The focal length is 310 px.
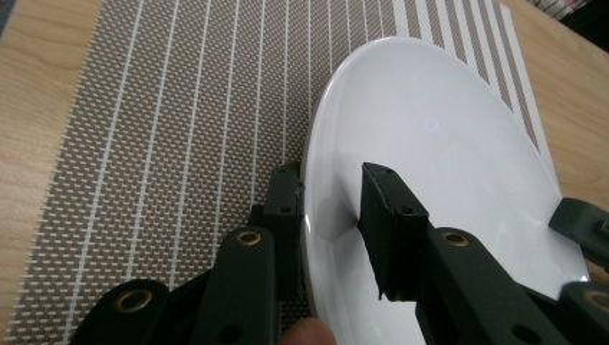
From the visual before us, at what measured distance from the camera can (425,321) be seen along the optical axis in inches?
2.76

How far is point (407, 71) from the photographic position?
165 mm

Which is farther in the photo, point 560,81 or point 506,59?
point 560,81

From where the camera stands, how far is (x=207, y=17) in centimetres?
13.6

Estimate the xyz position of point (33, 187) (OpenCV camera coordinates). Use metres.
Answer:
(-0.081, 0.004, 0.092)

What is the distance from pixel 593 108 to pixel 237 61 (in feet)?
1.221

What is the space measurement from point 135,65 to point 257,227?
8.7 cm

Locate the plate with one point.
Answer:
(445, 144)

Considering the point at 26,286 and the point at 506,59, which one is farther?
the point at 506,59

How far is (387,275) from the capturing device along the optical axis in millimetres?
77

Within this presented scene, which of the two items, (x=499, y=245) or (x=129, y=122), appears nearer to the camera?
(x=129, y=122)

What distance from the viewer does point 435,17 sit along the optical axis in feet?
0.737

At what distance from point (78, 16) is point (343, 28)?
12.4 centimetres

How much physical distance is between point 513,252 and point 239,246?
18.4cm

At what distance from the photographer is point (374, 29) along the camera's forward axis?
0.613 feet

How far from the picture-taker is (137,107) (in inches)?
4.42

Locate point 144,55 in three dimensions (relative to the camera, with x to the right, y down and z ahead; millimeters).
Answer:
(-62, -45, 119)

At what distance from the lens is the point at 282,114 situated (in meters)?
0.139
